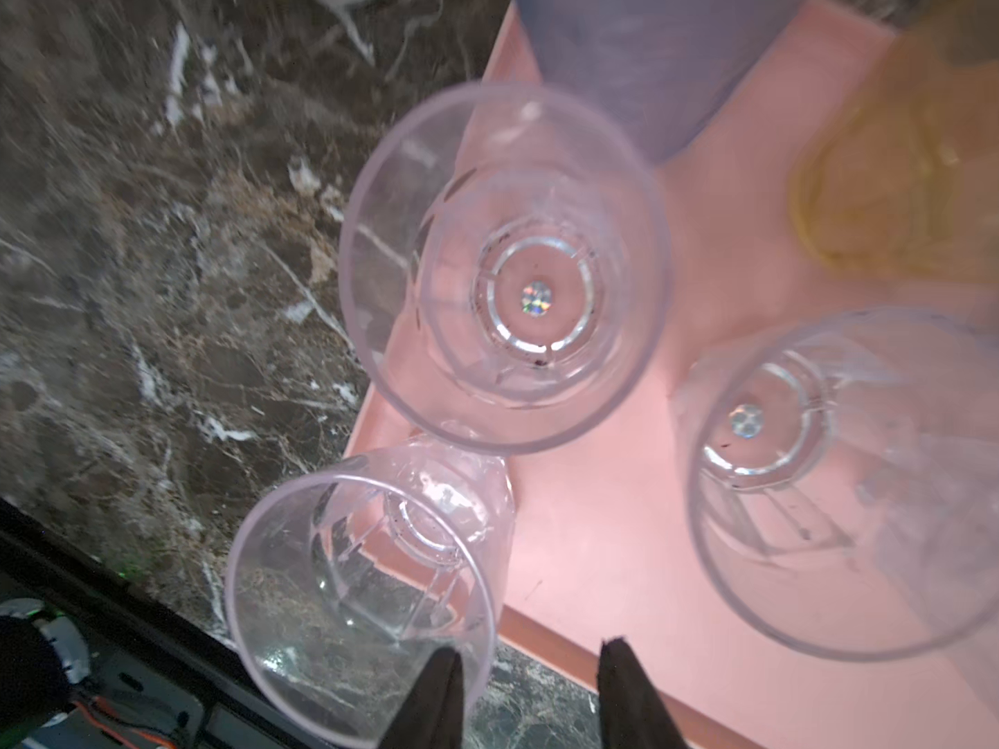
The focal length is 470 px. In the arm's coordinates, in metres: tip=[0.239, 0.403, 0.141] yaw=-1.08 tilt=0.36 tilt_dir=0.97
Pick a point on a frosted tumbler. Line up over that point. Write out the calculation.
Frosted tumbler: pixel (802, 492)
Going straight down, the gripper lands at: (571, 480)
Error right in the image ≈ 0.098 m
Error up in the image ≈ 0.000 m
Image right, in the arm's axes = (cos(yaw), sin(yaw)) = (cos(-1.08), sin(-1.08)) = (0.471, -0.882)
Image up, in the arm's axes = (-sin(yaw), cos(yaw)) = (0.882, 0.471)
Move = error right × image right + error up × image up = 0.098 × (0.471, -0.882) + 0.000 × (0.882, 0.471) = (0.046, -0.086) m
New position = tip + move = (0.239, 0.403) + (0.046, -0.086) = (0.285, 0.317) m
Length of the move = √(0.046² + (-0.086)²) = 0.098 m
Lined up to begin with (within 0.02 m)? 0.098 ≥ 0.02, so no
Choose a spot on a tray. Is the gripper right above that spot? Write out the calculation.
Tray: pixel (871, 741)
Going straight down, the gripper lands at: (571, 480)
Error right in the image ≈ 0.140 m
Error up in the image ≈ -0.112 m
Image right, in the arm's axes = (cos(yaw), sin(yaw)) = (cos(-1.08), sin(-1.08)) = (0.471, -0.882)
Image up, in the arm's axes = (-sin(yaw), cos(yaw)) = (0.882, 0.471)
Move = error right × image right + error up × image up = 0.140 × (0.471, -0.882) + (-0.112) × (0.882, 0.471) = (-0.033, -0.176) m
New position = tip + move = (0.239, 0.403) + (-0.033, -0.176) = (0.206, 0.227) m
Length of the move = √((-0.033)² + (-0.176)²) = 0.179 m
Lined up (within 0.02 m)? 0.179 ≥ 0.02, so no
